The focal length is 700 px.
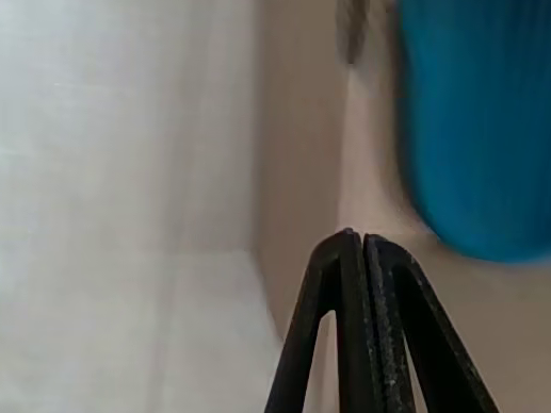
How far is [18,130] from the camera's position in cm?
27.1

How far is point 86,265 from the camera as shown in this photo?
0.306 metres

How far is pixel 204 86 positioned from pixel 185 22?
0.081ft

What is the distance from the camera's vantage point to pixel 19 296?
1.026 feet

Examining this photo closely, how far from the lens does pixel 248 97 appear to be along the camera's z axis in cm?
27.6

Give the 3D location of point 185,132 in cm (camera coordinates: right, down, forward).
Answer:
(-3.5, -2.8, 28.1)

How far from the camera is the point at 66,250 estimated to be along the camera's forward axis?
301 millimetres

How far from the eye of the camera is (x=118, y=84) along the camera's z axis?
0.875 feet

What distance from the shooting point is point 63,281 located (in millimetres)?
310

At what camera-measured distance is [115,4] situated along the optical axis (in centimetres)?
25.2

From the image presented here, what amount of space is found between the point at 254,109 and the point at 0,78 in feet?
0.307

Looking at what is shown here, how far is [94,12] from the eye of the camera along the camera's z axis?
9.95 inches

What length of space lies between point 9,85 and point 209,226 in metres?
0.096

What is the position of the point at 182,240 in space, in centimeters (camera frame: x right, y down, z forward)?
(-4.1, 1.5, 30.6)

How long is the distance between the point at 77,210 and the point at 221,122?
0.232ft

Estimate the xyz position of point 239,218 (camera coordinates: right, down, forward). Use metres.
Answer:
(-0.016, 0.006, 0.304)
